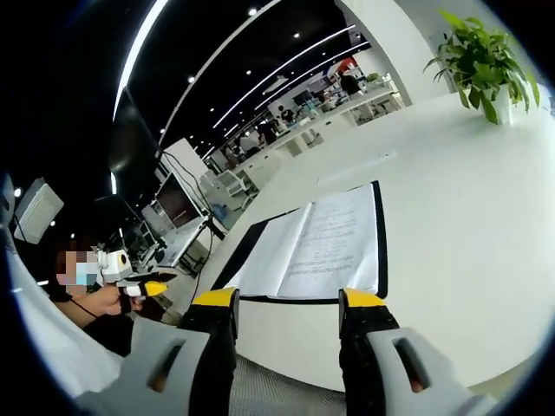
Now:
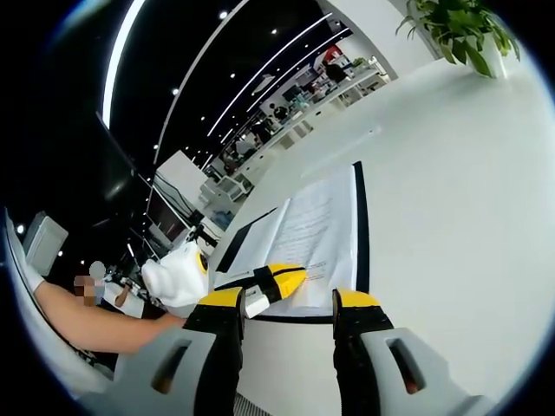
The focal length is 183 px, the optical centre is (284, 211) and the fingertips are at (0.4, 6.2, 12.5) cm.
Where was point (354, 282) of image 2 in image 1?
[377, 280]
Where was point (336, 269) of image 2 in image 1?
[363, 263]
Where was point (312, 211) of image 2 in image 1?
[337, 216]
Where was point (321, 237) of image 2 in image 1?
[347, 238]
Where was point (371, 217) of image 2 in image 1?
[388, 229]
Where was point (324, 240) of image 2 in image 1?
[351, 241]
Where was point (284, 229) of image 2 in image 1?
[310, 228]
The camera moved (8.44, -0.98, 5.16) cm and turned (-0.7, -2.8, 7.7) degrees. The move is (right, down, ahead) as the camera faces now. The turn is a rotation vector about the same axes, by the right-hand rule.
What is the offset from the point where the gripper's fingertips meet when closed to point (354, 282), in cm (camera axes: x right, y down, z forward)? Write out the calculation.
In image 1: (377, 280)
Lens distortion: too large to triangulate
Estimated depth ≈ 17.7 cm
Right of the camera ≈ 7.5 cm
Down from the camera ≈ 7.7 cm
Offset = (right, down, depth) − fingertips = (7.5, 7.7, 17.7) − (0.4, 6.2, 12.5) = (7.1, 1.5, 5.2) cm
Between the fingers? no
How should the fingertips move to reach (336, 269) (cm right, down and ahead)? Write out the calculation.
In image 1: (363, 263)
Lens distortion: too large to triangulate
Estimated depth ≈ 20.2 cm
Right of the camera ≈ 6.1 cm
Down from the camera ≈ 6.7 cm
Offset = (right, down, depth) − fingertips = (6.1, 6.7, 20.2) − (0.4, 6.2, 12.5) = (5.7, 0.5, 7.7) cm
Between the fingers? no
